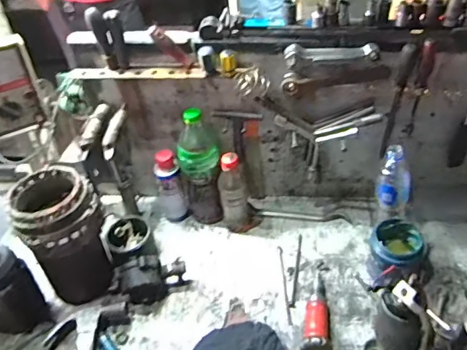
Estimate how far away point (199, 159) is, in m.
0.868
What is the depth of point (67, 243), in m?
0.753
